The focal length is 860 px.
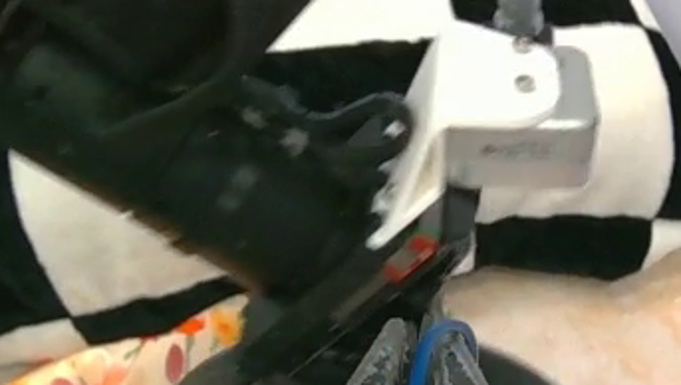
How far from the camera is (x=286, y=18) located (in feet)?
0.72

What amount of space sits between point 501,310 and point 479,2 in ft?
0.77

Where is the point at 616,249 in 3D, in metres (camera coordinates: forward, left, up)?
(0.645, -0.214, -0.044)

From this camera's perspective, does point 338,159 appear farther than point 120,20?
Yes

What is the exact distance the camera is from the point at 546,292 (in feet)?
2.22

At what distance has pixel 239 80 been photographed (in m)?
0.23

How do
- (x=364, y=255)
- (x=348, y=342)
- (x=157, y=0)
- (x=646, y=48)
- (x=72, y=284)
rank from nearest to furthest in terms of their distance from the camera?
(x=157, y=0)
(x=364, y=255)
(x=348, y=342)
(x=72, y=284)
(x=646, y=48)

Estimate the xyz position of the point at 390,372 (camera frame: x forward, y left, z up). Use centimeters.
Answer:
(11.4, -0.7, -2.4)

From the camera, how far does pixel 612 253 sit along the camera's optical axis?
0.65 metres

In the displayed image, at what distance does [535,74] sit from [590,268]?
1.469 ft

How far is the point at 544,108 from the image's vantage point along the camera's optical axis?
0.23 m

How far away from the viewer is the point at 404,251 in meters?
0.25

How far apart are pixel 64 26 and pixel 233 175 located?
6.2 centimetres

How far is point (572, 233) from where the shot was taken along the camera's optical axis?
0.64m

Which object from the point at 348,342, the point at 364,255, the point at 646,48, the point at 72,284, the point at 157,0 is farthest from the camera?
the point at 646,48

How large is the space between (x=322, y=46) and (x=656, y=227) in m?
0.29

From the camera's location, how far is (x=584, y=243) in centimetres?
64.5

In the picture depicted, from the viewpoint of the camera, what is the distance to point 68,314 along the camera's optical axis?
1.922 feet

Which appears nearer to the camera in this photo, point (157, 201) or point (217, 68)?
point (217, 68)

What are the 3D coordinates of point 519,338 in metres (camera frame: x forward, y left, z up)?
(0.647, -0.138, -0.112)

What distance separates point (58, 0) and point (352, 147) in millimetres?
99

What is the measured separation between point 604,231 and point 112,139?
475 millimetres

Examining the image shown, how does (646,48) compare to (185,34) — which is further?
(646,48)
